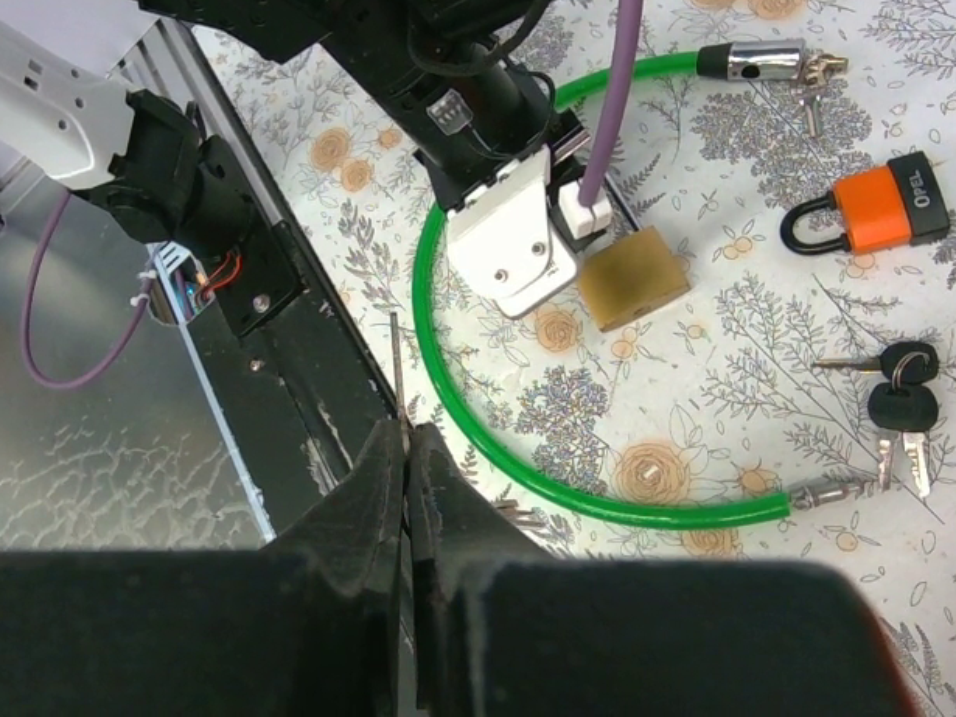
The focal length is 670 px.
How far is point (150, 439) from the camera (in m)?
0.557
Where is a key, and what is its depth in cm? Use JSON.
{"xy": [922, 366], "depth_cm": 33.1}
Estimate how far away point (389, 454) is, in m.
0.117
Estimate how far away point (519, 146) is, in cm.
32.6
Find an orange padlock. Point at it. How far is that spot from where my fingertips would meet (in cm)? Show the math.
Where the fingertips would meet: at (410, 434), depth ≈ 14.9 cm
Orange padlock: at (889, 204), depth ≈ 34.3 cm
Forward = object depth - fingertip depth = 34.3 - 14.9 = 19.4 cm
Right of the fingertips ≈ 24.7 cm
Down from the fingertips ≈ -9.4 cm
Distance = √(forward² + right² + down²) = √(19.4² + 24.7² + (-9.4)²) = 32.8 cm
